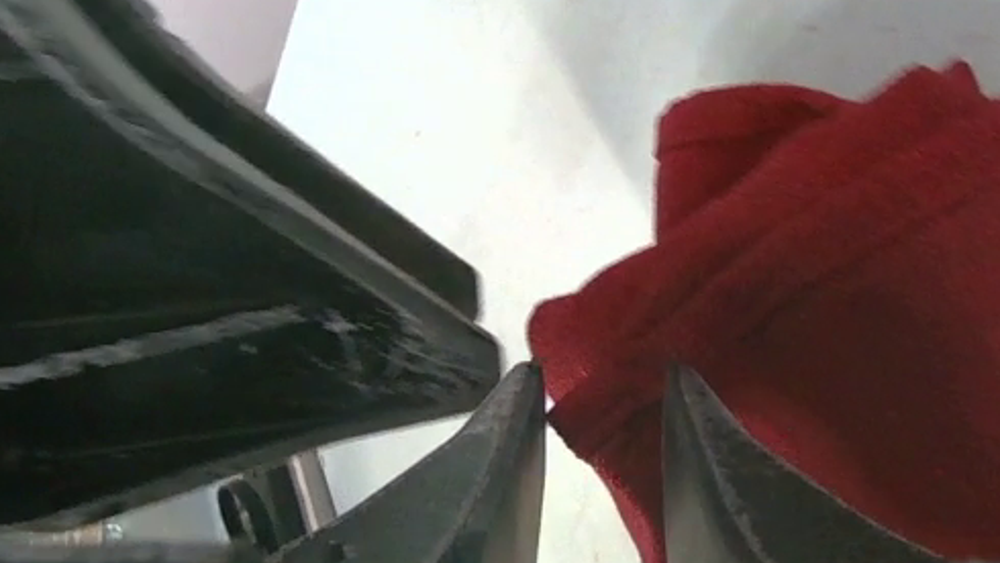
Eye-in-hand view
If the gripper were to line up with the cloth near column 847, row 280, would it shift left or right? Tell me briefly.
Right, judging by the image.
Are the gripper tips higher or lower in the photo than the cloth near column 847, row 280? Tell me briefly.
In the photo, the gripper tips appear lower than the cloth near column 847, row 280.
